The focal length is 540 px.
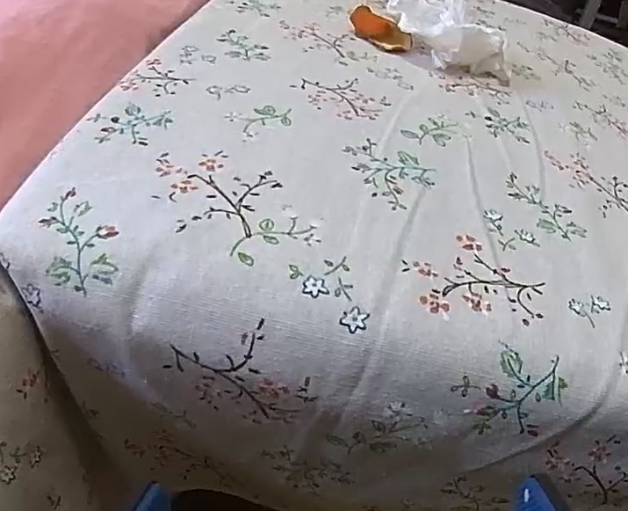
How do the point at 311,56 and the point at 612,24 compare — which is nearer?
the point at 311,56

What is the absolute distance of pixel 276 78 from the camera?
30.9cm

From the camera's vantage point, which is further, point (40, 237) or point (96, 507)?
point (96, 507)

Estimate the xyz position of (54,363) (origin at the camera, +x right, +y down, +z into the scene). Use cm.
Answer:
(-12.0, 4.5, 22.4)

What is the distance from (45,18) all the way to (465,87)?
0.904 feet

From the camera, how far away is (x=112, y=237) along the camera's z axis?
19.3cm

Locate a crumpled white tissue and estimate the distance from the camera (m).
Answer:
(454, 30), 0.332 m

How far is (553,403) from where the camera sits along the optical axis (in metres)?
0.179

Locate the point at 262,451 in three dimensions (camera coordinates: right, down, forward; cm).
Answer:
(-2.3, 8.3, 21.9)

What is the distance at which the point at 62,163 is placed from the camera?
224 mm

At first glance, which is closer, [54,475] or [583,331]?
[583,331]

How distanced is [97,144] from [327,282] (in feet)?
0.435

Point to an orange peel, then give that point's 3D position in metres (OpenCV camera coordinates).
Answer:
(379, 25), at (0.045, -0.169, 0.369)

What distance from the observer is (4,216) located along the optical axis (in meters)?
0.196

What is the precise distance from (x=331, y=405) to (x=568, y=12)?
171.9cm

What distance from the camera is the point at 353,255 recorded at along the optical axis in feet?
0.670

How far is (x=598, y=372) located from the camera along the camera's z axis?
0.180m

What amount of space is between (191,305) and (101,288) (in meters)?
0.035

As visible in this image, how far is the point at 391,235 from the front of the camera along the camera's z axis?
0.712 ft
